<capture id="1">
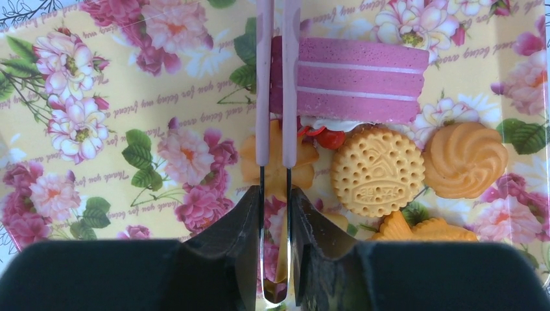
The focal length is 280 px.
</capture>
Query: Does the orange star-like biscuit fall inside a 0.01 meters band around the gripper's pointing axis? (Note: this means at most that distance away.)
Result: No
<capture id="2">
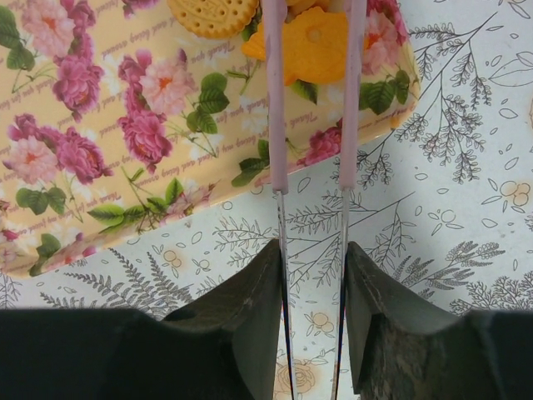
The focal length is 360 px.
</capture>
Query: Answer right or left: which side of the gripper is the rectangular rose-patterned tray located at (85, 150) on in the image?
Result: Left
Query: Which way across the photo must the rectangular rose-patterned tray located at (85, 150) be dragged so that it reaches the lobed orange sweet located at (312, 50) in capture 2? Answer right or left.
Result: Right
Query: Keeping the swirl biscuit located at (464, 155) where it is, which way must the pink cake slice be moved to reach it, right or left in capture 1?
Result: Right
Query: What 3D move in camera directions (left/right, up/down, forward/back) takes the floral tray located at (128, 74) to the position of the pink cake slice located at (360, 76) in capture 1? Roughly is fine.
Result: 0.11 meters right, 0.01 meters down, 0.03 meters back
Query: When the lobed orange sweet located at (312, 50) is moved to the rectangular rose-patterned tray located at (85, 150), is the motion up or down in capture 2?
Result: Down
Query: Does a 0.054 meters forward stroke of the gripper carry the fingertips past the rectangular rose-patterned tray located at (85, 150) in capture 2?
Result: No
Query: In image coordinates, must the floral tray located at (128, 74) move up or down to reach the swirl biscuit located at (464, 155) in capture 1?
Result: Down
